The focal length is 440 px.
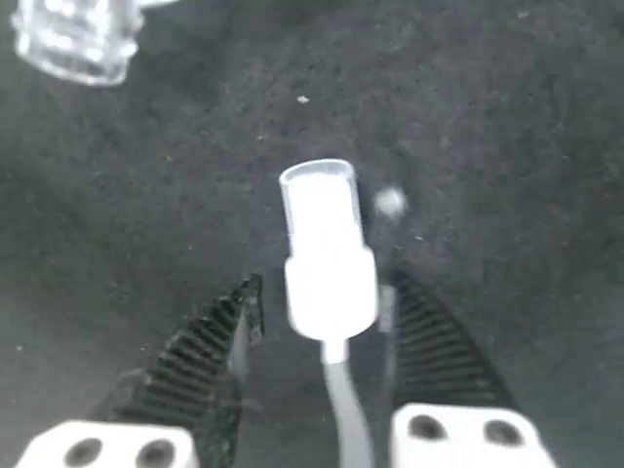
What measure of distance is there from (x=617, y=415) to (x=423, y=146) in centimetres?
13.3

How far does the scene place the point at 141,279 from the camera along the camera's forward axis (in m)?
0.132

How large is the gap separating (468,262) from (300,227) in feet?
0.176

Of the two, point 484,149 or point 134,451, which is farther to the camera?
point 484,149

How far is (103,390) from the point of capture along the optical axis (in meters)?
0.154

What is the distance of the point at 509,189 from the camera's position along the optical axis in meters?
0.120

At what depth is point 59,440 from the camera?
74mm

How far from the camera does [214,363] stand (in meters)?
0.097

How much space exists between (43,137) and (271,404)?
4.37 inches

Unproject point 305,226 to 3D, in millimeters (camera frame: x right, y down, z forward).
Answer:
(0, -1, 111)

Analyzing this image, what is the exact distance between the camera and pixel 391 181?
0.118 meters

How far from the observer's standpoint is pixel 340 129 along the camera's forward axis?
0.112 metres

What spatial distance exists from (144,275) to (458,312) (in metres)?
0.097

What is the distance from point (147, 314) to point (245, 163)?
6.0 centimetres

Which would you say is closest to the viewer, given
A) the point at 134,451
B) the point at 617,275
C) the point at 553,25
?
the point at 134,451

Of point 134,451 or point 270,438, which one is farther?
point 270,438

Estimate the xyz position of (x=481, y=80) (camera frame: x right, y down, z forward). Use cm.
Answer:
(4.2, -3.6, 10.7)

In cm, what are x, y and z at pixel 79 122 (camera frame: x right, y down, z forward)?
(-5.7, -2.7, 11.1)

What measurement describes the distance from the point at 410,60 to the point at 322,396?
0.371 feet

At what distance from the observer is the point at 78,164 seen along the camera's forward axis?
0.116 meters

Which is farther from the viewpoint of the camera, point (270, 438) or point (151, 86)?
point (270, 438)

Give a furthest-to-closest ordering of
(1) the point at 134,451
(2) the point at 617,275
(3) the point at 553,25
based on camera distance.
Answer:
(2) the point at 617,275, (3) the point at 553,25, (1) the point at 134,451

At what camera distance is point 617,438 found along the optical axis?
168 millimetres
